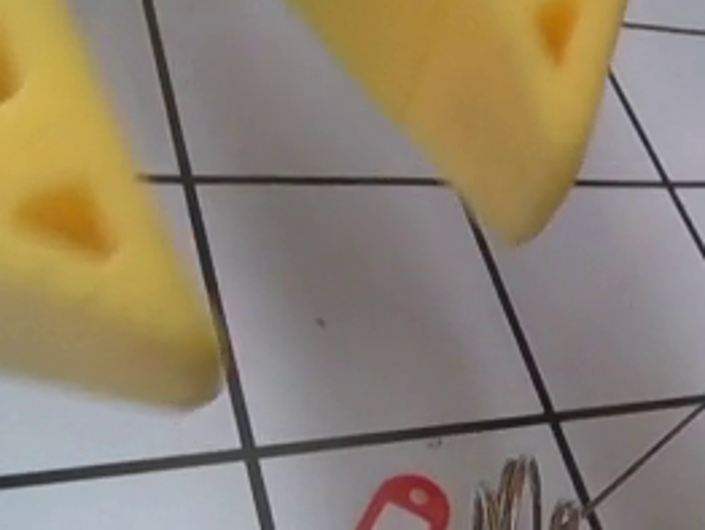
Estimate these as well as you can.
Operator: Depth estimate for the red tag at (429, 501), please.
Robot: 30.6 centimetres
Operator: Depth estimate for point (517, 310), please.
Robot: 36.2 centimetres
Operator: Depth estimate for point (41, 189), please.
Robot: 7.1 centimetres
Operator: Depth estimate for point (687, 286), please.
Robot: 39.6 centimetres
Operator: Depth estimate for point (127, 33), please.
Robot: 38.6 centimetres
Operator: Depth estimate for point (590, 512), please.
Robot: 32.1 centimetres
